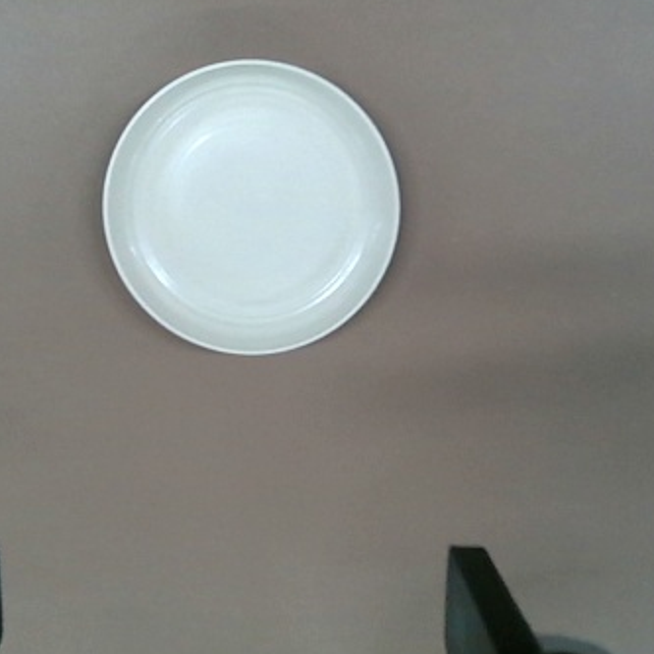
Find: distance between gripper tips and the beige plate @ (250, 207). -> 383 millimeters
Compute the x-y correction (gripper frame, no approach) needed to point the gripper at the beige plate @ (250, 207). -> 6 millimeters left, then 71 millimeters up
